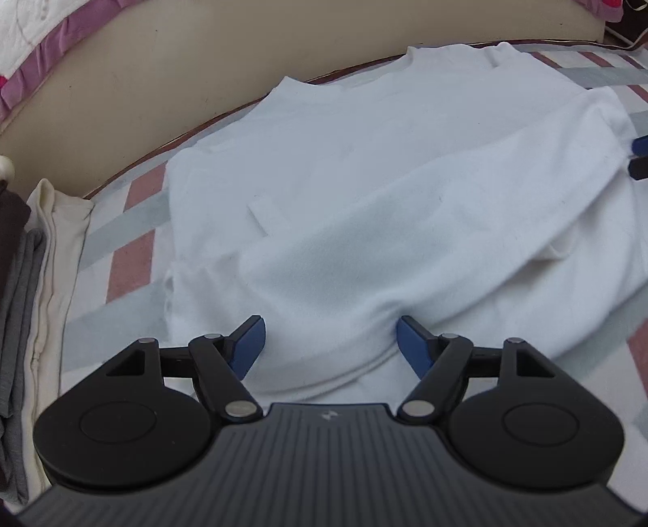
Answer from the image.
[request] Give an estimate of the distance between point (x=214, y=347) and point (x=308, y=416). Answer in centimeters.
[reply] ~4.9 cm
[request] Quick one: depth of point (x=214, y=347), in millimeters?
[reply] ~96 mm
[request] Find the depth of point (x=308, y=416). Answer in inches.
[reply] ~2.4 in
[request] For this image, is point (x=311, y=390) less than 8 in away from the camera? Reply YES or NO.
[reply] YES
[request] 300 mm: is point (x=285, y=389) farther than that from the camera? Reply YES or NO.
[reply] NO
